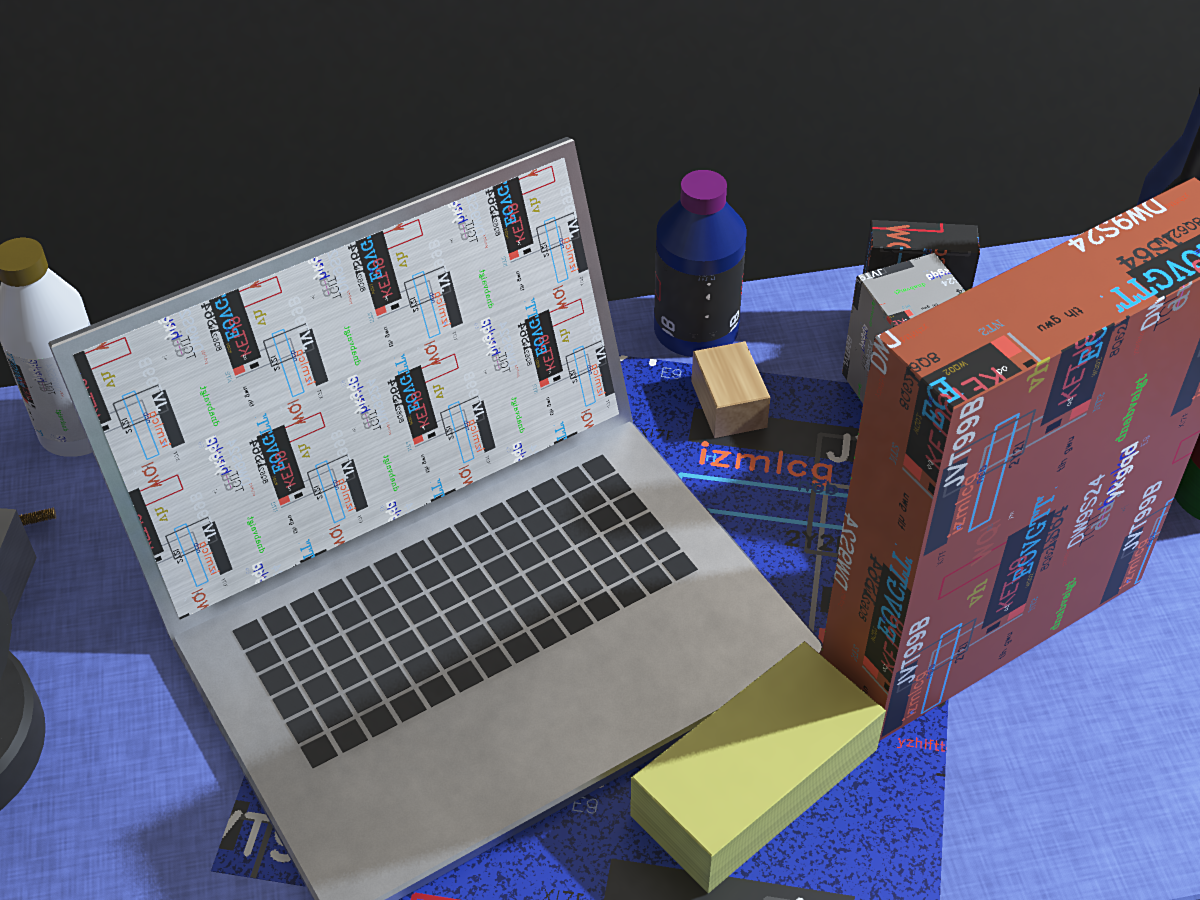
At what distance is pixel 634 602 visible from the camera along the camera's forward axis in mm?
1021

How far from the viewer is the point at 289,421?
38.98 inches

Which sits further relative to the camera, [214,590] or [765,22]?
[765,22]

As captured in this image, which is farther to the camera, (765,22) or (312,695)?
(765,22)

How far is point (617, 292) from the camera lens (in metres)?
1.62

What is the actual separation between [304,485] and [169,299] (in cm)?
14.8

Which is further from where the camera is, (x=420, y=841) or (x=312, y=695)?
(x=312, y=695)

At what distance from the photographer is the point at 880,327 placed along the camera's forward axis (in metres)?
1.08

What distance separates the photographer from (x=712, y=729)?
3.037 ft

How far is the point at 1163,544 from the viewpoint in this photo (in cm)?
106.4

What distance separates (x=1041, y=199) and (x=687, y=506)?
2.437 ft

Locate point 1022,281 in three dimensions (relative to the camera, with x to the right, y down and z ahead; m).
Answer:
(0.204, -0.081, 0.807)

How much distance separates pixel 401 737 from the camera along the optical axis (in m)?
0.96

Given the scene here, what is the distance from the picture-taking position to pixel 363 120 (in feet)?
4.64

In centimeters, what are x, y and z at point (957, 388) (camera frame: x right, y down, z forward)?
(16.2, -2.8, 76.1)

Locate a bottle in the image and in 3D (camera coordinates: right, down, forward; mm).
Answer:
[699, 267], at (66, -121, 1111)

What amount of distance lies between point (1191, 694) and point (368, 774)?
484mm

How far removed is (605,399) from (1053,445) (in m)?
0.35
